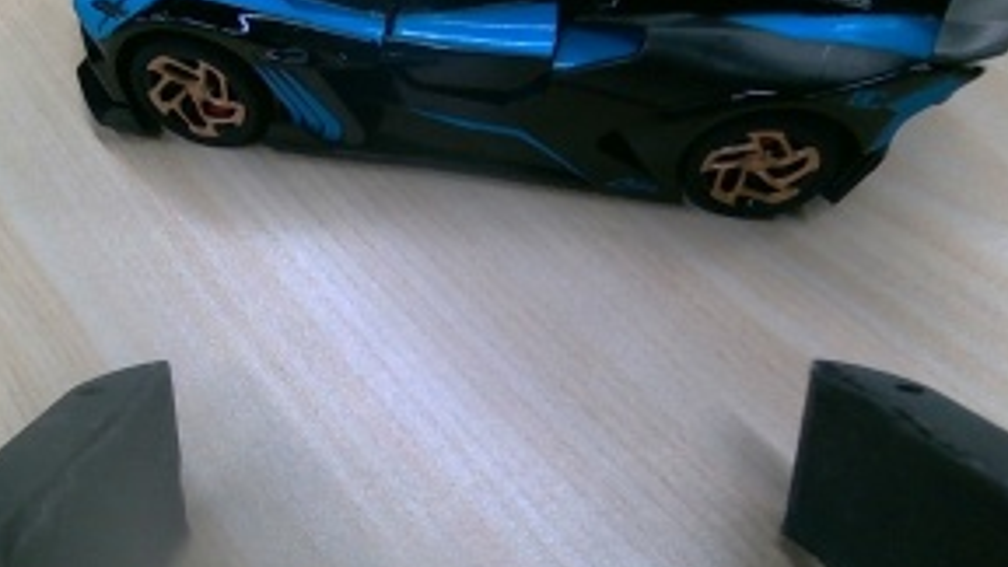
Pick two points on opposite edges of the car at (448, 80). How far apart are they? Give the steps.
Real size ≈ 13.7 cm
Edges: (78, 80), (967, 80)
Size in pixels = 967 - 78 = 889 px
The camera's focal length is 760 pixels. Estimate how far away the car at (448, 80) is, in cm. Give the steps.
Distance from the camera = focal length × real size / size in pixels = 760 × 13.7 / 889 = 11.7 cm
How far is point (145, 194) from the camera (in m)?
0.129
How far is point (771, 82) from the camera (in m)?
0.104
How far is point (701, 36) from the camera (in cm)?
10.4
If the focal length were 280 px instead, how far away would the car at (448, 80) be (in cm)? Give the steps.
Distance from the camera = focal length × real size / size in pixels = 280 × 13.7 / 889 = 4.3 cm
